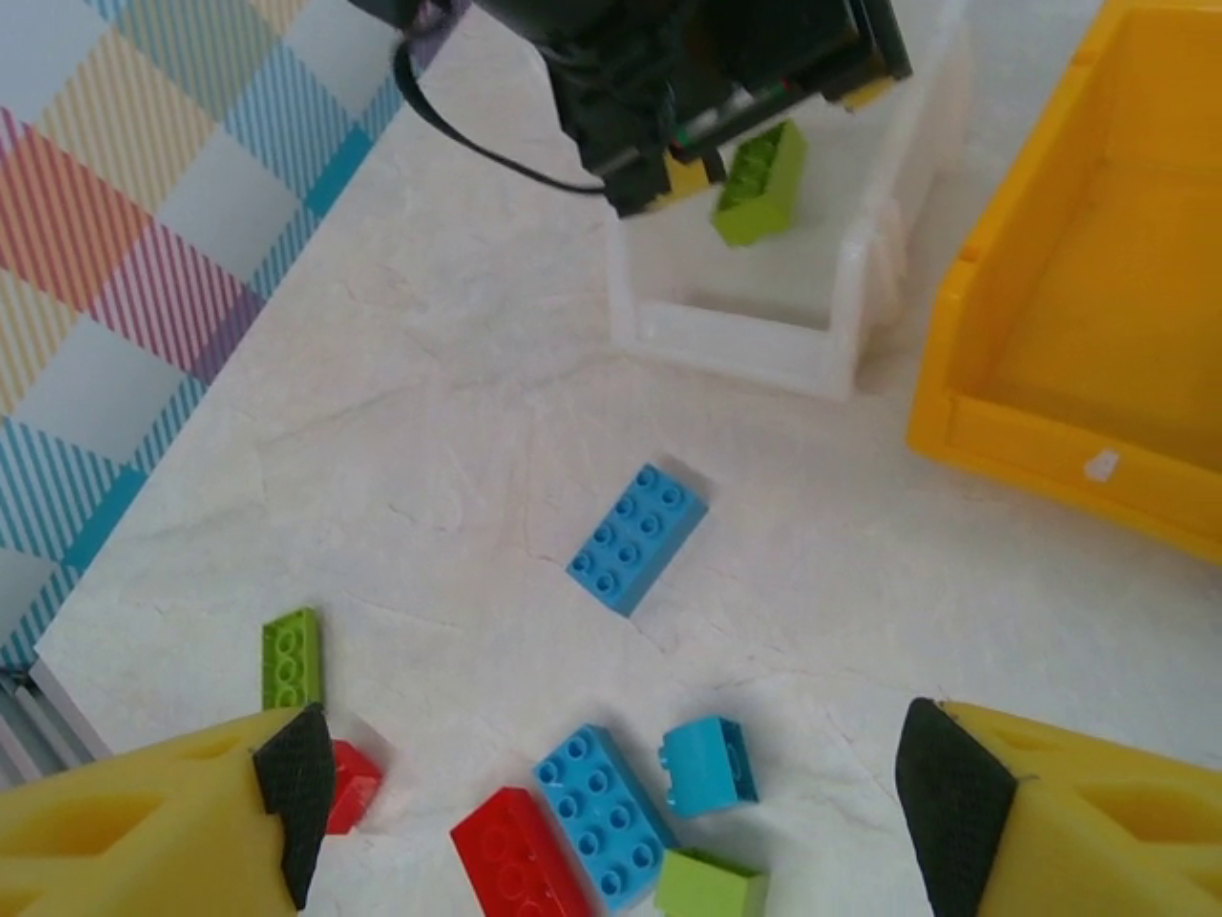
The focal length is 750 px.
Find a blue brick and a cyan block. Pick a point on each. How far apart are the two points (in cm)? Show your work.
Blue brick: pixel (636, 539), depth ≈ 33.7 cm
Cyan block: pixel (711, 761), depth ≈ 27.4 cm
Difference in the image plane ≈ 7.9 cm
Depth difference = 33.7 - 27.4 = 6.3 cm
Distance = √(difference in the image plane² + depth difference²) = √(7.9² + 6.3²) = 10.1 cm
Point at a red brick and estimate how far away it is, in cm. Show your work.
Location: (510, 860)
Opposite edges: (473, 885), (564, 845)
Size in the image = √((564 - 473)² + (885 - 845)²) = 99 px
Real size ≈ 3.9 cm
Distance from the camera = focal length · real size / size in the image = 750 · 3.9 / 99 = 29.5 cm
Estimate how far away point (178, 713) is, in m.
0.440
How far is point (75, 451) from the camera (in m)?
0.558
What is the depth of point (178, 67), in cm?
53.3
